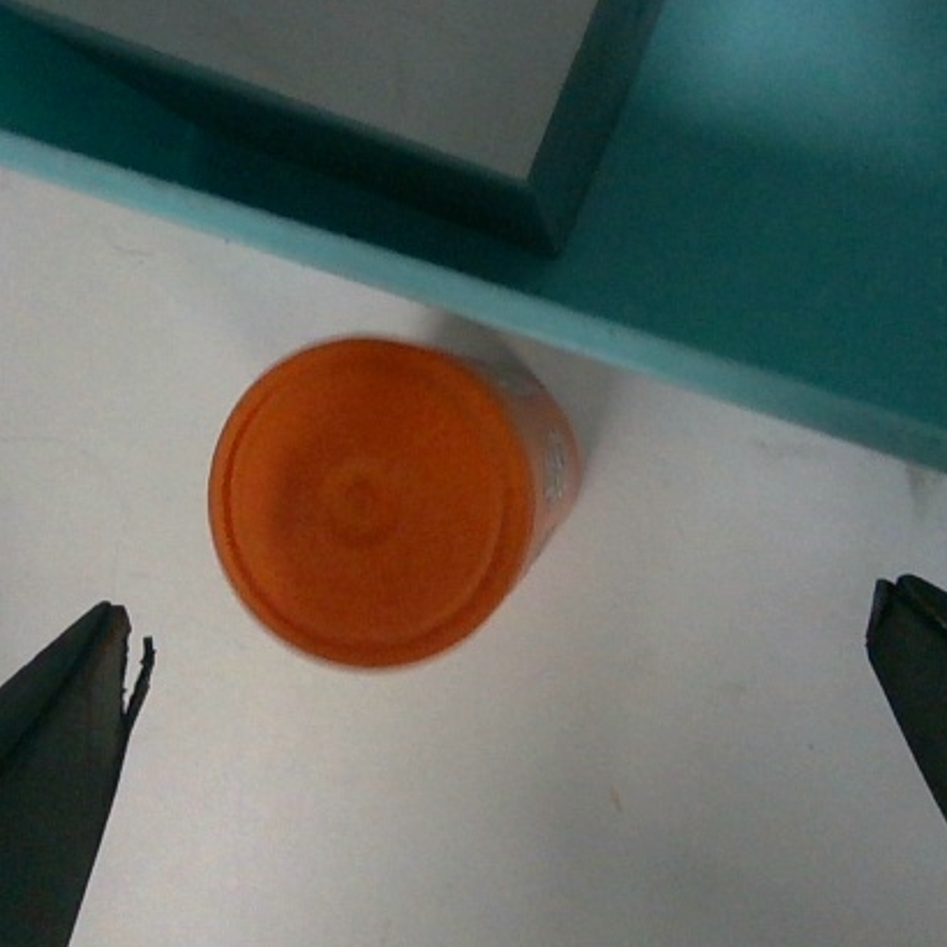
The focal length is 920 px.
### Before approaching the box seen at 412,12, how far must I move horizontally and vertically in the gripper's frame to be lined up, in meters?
left: 0.005, up: 0.054

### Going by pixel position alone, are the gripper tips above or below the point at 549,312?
below

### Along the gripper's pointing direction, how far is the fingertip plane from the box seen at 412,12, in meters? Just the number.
0.053

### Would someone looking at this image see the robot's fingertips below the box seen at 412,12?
yes

